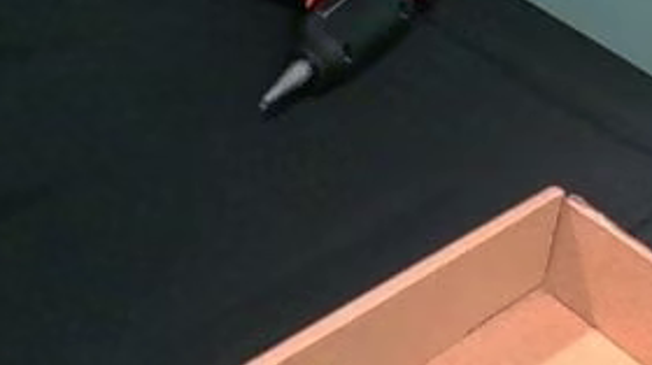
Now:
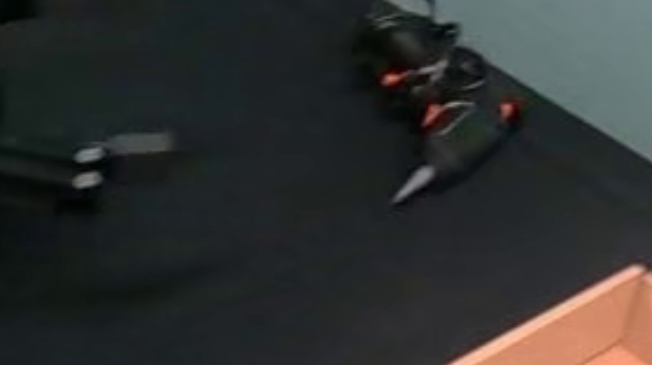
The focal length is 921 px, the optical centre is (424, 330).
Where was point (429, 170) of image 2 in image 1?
[305, 66]
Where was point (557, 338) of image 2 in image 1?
[446, 291]
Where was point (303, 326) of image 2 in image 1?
[124, 281]
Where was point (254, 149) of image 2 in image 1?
[89, 46]
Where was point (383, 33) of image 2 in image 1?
out of view
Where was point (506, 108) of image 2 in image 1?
out of view
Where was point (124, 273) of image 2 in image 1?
out of view
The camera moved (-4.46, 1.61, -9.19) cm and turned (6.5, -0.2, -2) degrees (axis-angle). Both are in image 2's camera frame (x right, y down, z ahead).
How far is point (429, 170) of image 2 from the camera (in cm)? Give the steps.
Same point in image 1: (305, 66)
Lens distortion: small
Corrected for the turn = (305, 66) rotated by (-6.5, 0.2, 2) degrees = (319, 172)
Shift in x = 319 - 429 = -110 px
Pixels from centre = 319 - 424 = -105 px
Depth = (focal length * move right - pixels from centre * move ahead) / shift = (921 * (-4.46) - (-105) * (-9.19)) / (-110) = (-4107.66 - 964.95) / (-110) = -5072.61 / (-110) = 46.1 cm
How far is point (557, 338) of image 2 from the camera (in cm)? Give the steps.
Same point in image 1: (446, 291)
Lens distortion: small
Corrected for the turn = (446, 291) rotated by (-6.5, 0.2, 2) degrees = (449, 396)
Shift in x = 449 - 557 = -108 px
Pixels from centre = 449 - 424 = 25 px
Depth = (focal length * move right - pixels from centre * move ahead) / shift = (921 * (-4.46) - 25 * (-9.19)) / (-108) = (-4107.66 - (-229.75)) / (-108) = -3877.91 / (-108) = 35.9 cm
